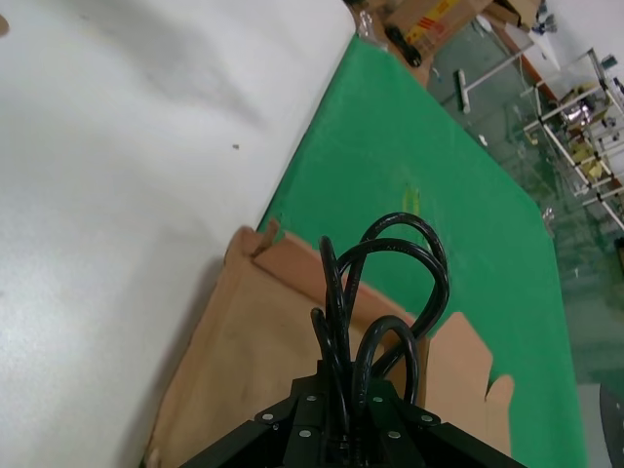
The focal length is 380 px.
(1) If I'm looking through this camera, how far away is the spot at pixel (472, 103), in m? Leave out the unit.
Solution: 3.25
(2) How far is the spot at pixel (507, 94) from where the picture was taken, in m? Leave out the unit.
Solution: 3.92
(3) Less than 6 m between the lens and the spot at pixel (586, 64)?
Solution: Yes.
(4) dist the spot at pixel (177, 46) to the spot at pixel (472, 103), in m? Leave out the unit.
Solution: 3.37
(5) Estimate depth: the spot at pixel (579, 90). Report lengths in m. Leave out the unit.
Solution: 3.82
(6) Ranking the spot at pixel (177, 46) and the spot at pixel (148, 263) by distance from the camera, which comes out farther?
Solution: spot at pixel (177, 46)
